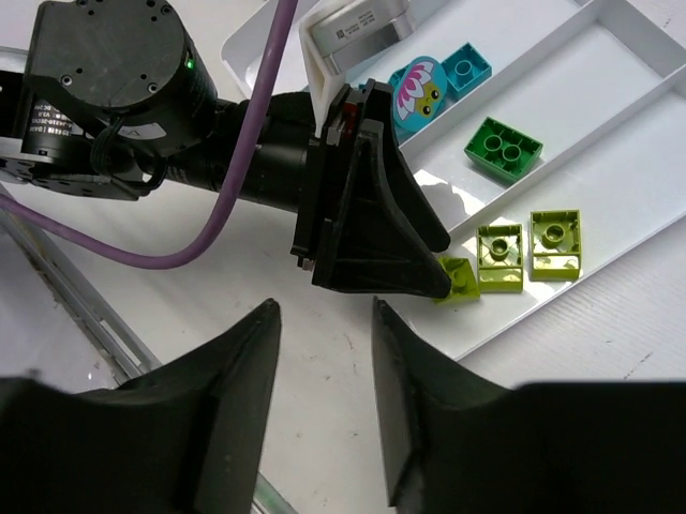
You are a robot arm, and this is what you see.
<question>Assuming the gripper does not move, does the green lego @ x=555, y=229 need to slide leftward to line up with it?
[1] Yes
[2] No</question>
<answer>[1] Yes</answer>
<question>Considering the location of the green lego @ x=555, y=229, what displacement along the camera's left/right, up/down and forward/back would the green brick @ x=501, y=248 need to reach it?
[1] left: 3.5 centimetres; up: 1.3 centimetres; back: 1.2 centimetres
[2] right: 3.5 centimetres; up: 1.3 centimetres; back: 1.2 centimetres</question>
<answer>[2] right: 3.5 centimetres; up: 1.3 centimetres; back: 1.2 centimetres</answer>
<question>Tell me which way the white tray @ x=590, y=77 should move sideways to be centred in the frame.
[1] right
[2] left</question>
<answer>[2] left</answer>
